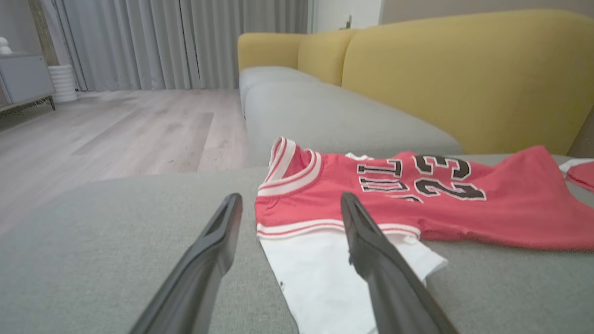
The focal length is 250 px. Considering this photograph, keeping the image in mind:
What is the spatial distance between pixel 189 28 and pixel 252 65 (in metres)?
1.182

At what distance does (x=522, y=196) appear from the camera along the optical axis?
31.0 centimetres

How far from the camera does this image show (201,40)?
3213 mm

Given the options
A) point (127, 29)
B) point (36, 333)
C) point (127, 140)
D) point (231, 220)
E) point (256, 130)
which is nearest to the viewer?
point (231, 220)

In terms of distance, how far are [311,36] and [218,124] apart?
1.213m

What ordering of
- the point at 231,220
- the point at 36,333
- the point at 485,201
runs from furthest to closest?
the point at 485,201
the point at 36,333
the point at 231,220

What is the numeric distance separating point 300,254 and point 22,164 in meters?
1.750

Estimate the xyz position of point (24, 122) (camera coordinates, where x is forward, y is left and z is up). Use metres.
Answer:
(1.861, 2.210, 0.369)

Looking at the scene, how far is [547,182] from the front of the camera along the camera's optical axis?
0.328 m

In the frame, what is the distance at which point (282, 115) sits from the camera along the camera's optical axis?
0.789m

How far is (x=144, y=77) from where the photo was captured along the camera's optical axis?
322.4cm

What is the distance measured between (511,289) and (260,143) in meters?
0.621

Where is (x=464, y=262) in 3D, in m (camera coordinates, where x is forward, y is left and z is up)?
(0.220, -0.153, -0.087)

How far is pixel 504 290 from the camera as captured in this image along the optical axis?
0.194 meters

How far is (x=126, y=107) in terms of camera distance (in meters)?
2.358

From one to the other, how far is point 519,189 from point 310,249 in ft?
0.977

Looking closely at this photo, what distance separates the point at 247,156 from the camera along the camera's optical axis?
4.548ft

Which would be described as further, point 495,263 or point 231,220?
point 495,263

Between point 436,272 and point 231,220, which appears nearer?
point 231,220

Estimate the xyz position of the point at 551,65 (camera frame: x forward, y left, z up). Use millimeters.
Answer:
(577, -599, 241)

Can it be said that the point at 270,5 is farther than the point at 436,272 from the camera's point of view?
Yes

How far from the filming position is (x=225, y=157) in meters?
1.362

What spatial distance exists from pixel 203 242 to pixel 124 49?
394.4cm
